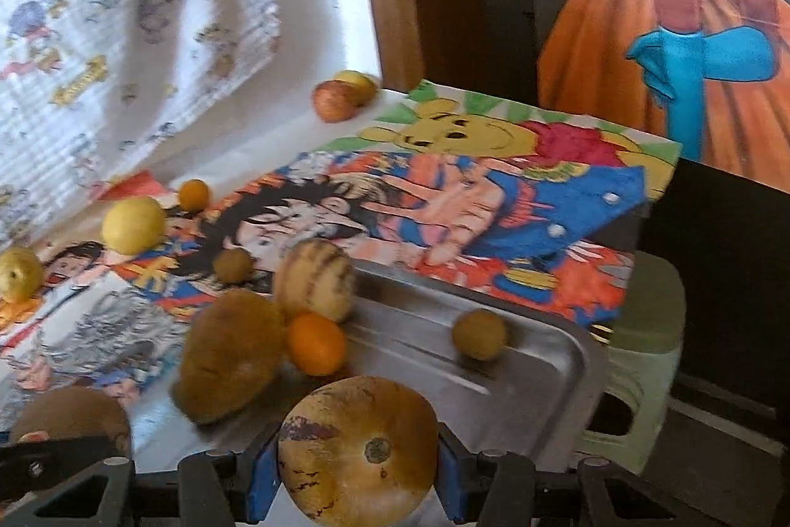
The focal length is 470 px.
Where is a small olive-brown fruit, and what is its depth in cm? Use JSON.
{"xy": [479, 334], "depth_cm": 22.1}
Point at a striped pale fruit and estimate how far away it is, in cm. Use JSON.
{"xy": [314, 280], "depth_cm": 24.7}
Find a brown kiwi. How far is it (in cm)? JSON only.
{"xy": [234, 265], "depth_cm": 31.8}
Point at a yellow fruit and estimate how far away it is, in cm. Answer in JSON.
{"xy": [360, 84], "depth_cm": 59.5}
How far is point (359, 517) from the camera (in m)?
0.11
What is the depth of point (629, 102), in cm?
59.7
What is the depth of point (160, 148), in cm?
48.9
